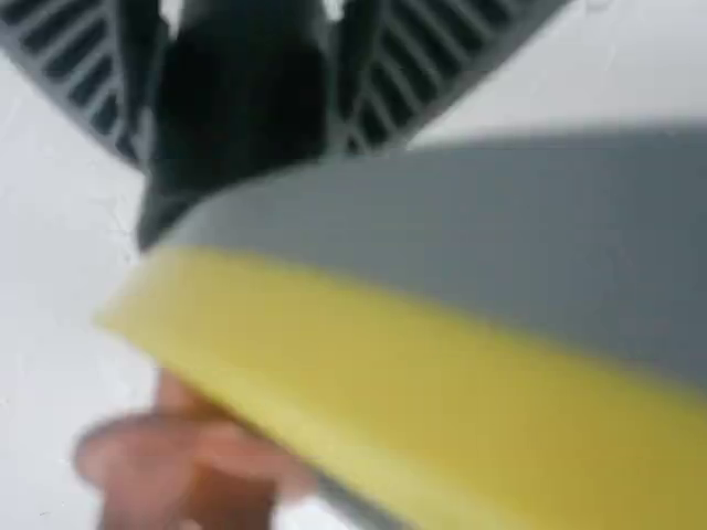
the spot at pixel (158, 97) depth estimate:
2.5 inches
